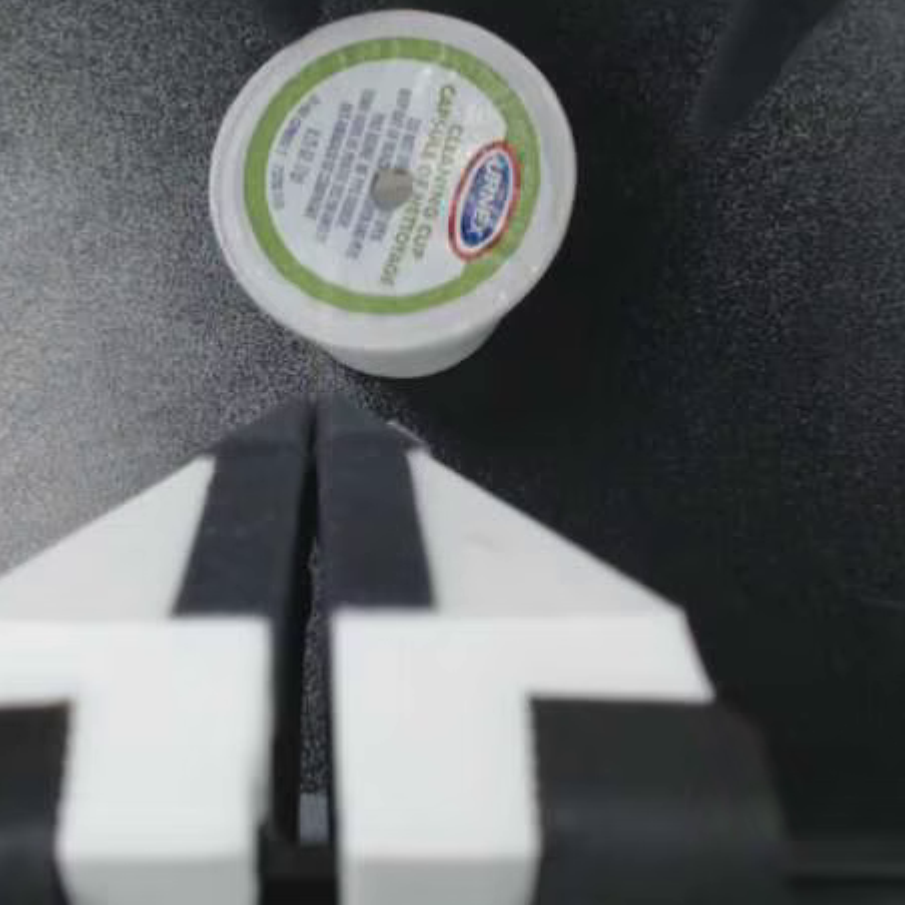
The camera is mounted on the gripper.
[INFO] the white round foil-topped coffee capsule width estimate: 5.1 centimeters
[INFO] sensor-to-white round foil-topped coffee capsule distance: 17.8 centimeters
